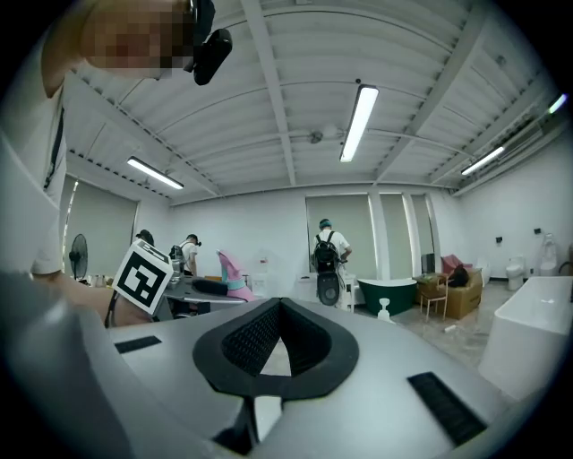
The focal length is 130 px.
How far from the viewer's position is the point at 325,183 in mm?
2695

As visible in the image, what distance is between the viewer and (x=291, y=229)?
111.44 inches

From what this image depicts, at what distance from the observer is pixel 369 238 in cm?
265.9

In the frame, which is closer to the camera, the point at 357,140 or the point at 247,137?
the point at 357,140

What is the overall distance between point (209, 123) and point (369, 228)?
11.123 ft

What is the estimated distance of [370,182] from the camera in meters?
2.58

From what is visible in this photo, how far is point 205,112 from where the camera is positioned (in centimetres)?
116.1

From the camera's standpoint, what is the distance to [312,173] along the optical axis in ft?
8.78

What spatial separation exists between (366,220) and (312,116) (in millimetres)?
2345

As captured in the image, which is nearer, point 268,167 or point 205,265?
point 268,167

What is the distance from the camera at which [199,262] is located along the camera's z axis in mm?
2920

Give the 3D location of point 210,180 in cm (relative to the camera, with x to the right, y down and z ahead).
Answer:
(-165.0, -107.9, 268.1)

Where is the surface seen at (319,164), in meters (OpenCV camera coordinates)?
(0.637, -1.230, 2.383)

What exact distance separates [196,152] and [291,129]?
60.98 inches

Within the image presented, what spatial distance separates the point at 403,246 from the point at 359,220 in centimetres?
122.1

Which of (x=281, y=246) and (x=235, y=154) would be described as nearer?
(x=235, y=154)

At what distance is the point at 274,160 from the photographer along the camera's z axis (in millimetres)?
2236
